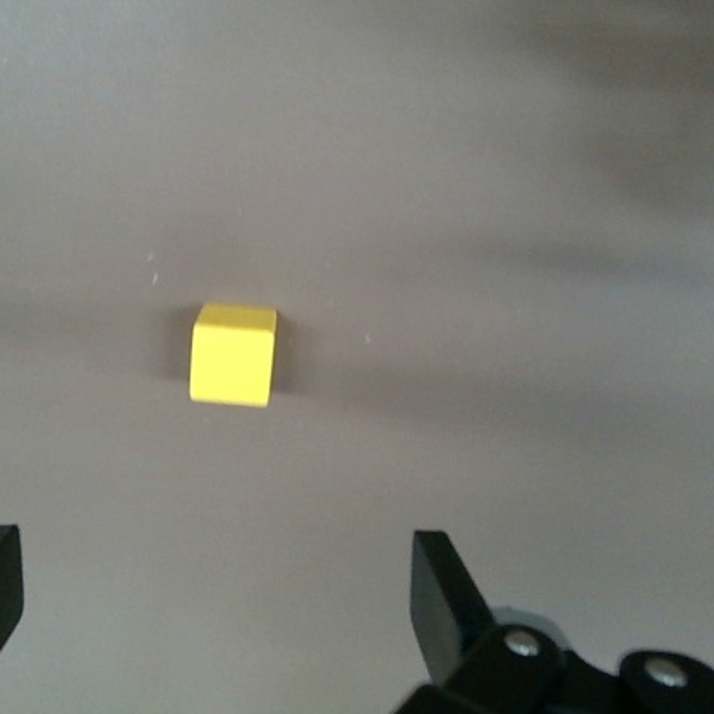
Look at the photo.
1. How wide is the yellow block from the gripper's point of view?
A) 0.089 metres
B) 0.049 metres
B) 0.049 metres
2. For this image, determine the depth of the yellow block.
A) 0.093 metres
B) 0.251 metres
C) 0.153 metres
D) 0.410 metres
D) 0.410 metres
